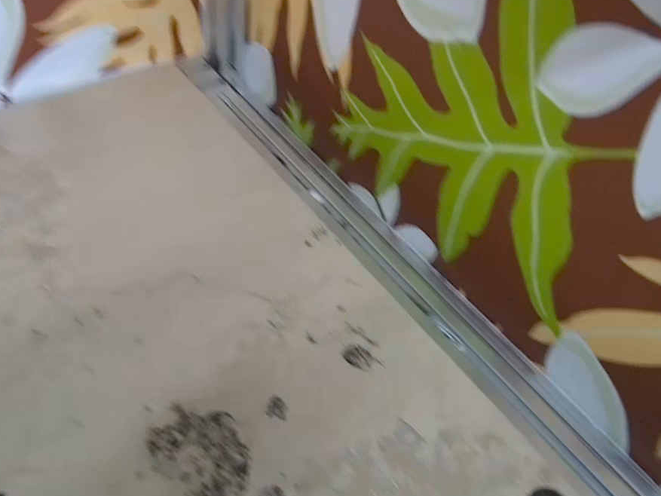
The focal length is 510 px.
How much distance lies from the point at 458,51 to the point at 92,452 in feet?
1.007

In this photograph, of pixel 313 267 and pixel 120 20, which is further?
pixel 120 20

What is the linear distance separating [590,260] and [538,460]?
0.365ft

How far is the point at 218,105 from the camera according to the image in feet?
1.477

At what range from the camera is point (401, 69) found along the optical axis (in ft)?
1.240

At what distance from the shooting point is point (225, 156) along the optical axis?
1.335ft

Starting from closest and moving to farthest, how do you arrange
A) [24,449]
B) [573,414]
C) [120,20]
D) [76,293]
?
[24,449] → [76,293] → [573,414] → [120,20]

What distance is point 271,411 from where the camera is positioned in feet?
0.915

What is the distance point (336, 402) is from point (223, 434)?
0.065 metres

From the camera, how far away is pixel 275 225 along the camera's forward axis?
0.367 metres

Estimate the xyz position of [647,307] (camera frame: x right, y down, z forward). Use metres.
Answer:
(0.171, 0.030, 0.306)

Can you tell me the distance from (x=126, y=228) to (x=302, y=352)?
14.9 cm

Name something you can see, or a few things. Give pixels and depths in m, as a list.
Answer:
- rail [401, 262]: 0.404 m

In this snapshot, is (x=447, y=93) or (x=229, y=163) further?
(x=229, y=163)

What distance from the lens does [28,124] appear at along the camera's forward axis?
0.393m

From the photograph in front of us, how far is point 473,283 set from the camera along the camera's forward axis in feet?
1.323

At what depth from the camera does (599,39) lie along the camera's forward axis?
0.890ft

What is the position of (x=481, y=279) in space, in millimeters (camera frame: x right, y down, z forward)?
(108, 21, 394)
